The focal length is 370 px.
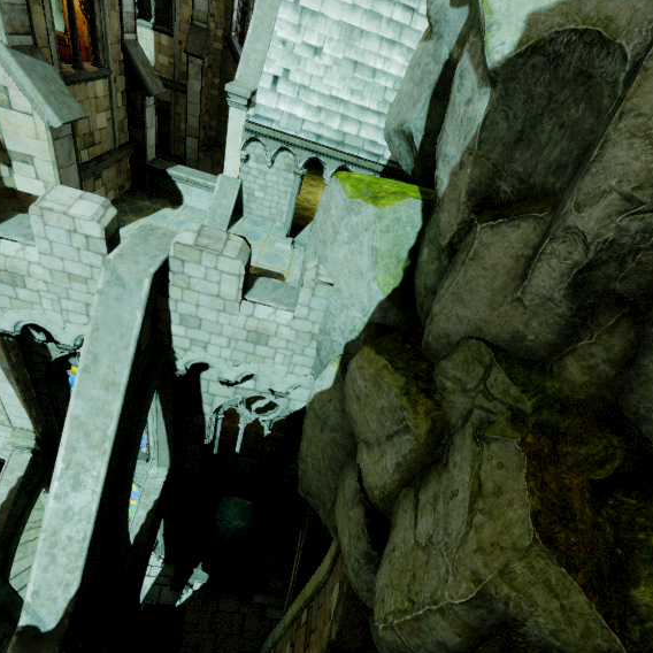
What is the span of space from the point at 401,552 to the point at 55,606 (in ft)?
22.5

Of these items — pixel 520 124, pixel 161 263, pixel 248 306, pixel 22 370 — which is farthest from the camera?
pixel 22 370

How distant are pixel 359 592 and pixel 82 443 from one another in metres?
5.41

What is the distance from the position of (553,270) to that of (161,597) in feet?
68.0

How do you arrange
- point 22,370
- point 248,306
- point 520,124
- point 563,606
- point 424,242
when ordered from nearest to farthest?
point 563,606
point 520,124
point 424,242
point 248,306
point 22,370

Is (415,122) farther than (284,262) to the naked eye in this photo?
No

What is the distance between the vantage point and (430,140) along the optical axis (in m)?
7.44

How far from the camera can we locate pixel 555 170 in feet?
12.9

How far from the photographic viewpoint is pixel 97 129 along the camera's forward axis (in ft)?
32.2

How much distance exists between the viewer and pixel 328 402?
684cm

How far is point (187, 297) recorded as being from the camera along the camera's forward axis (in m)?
7.33

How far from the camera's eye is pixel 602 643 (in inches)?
113

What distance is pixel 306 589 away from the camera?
35.2ft

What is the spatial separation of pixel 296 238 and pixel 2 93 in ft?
28.2

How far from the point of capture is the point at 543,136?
3.95m

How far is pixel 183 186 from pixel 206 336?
6.82m

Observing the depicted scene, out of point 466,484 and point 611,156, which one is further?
point 466,484

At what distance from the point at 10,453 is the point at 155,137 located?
11.2 m

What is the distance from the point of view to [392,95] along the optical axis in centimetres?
1161

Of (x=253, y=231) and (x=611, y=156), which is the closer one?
(x=611, y=156)

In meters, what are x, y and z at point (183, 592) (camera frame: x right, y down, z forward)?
(-6.55, 12.22, 17.17)

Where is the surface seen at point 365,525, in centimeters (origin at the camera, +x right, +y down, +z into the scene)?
(58, 298, 549)

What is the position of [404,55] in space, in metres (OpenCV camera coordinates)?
(2.50, -8.68, 11.69)
